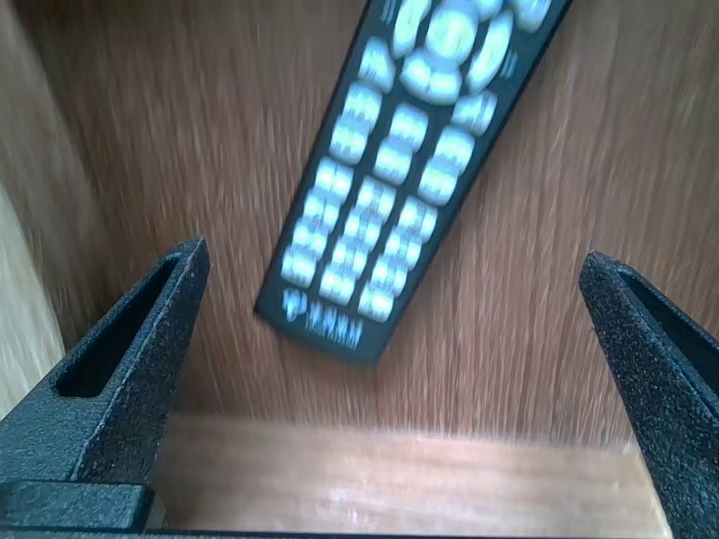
Q1. What distance is there between the spot at pixel 630,117 and the remote at 395,172?
A1. Around 3.0 inches

Q2. What distance separates the remote at 395,172 from the camera?
A2. Around 6.3 inches

Q3. Depth reading at the spot at pixel 669,85?
A3. Around 5.8 inches

Q4. The spot at pixel 437,165 — depth?
A4. Around 6.1 inches

